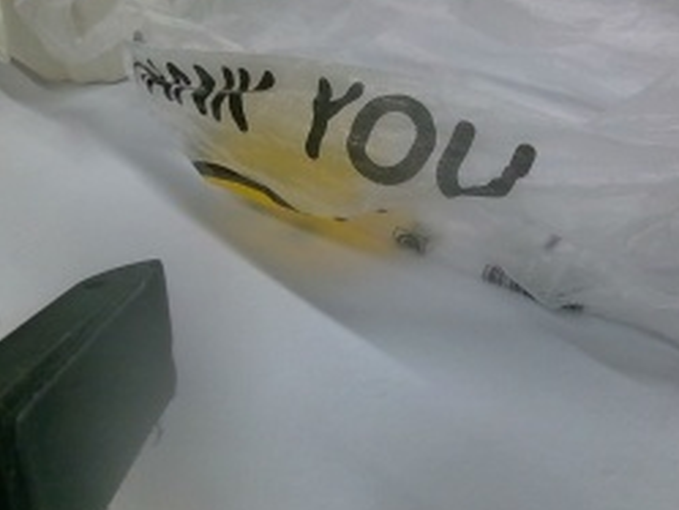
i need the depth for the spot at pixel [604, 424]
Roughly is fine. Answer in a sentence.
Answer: The camera is 156 millimeters from the spot at pixel [604, 424].
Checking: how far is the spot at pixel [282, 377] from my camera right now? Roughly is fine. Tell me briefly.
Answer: 185 millimeters, roughly.
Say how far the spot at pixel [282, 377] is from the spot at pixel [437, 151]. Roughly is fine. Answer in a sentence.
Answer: The distance is about 83 millimeters.
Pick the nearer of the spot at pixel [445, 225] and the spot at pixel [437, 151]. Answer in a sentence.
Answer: That would be the spot at pixel [437, 151].
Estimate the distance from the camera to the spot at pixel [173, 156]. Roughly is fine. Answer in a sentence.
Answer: That's 301 millimeters.
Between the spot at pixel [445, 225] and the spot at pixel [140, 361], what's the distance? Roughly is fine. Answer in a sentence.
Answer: I get 132 millimeters.
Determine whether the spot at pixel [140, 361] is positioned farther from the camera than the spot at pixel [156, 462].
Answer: No.
